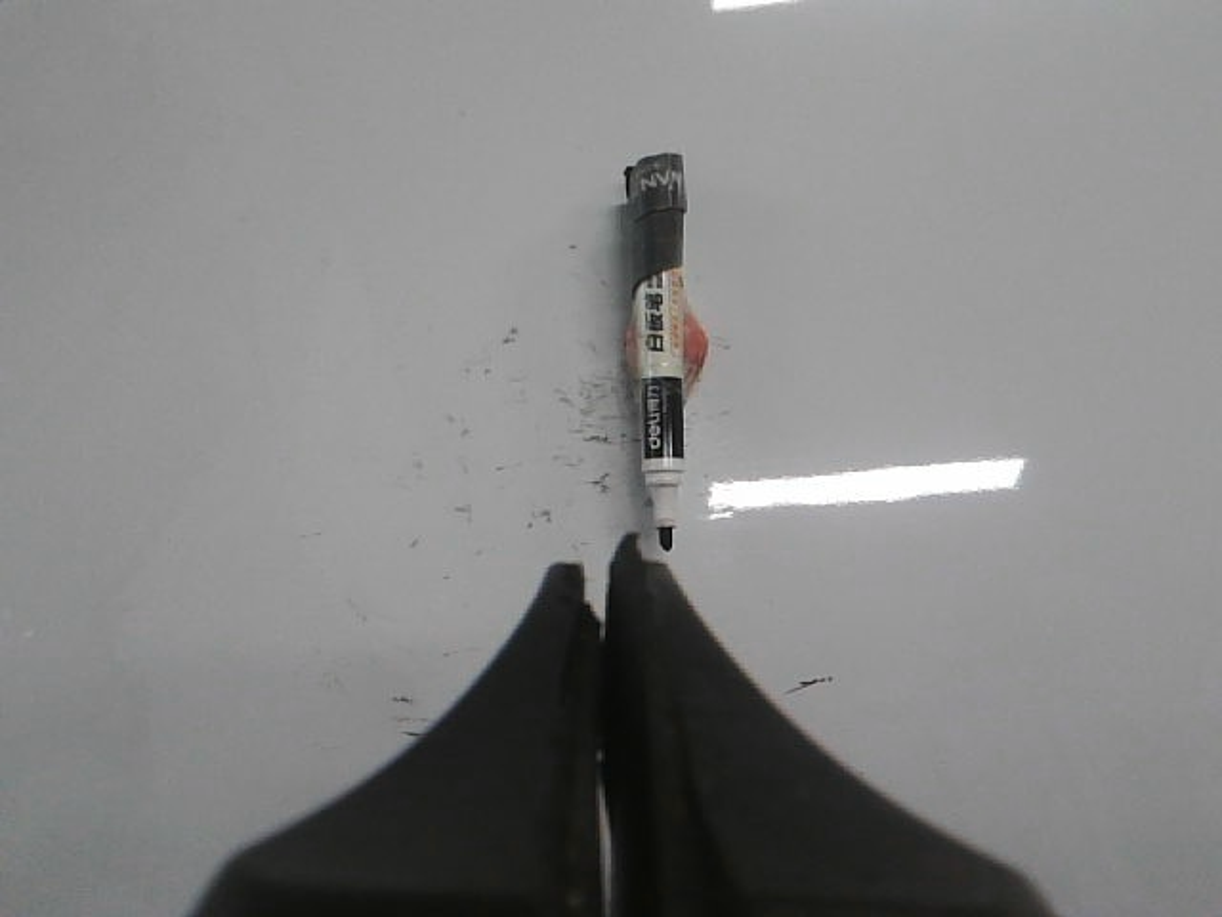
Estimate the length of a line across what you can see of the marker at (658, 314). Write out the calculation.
True size ~ 13.8 cm
Edge pixels: (655, 155), (664, 547)
Apparent size = sqrt((664 - 655)**2 + (547 - 155)**2) = 392 px
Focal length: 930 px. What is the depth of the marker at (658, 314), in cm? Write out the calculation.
Distance = focal length * true size / apparent size = 930 * 13.8 / 392 = 32.7 cm
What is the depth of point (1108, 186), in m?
0.348
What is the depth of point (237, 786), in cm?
32.8
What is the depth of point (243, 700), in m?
0.332
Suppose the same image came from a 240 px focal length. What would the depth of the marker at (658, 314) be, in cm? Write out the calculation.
Distance = focal length * true size / apparent size = 240 * 13.8 / 392 = 8.4 cm
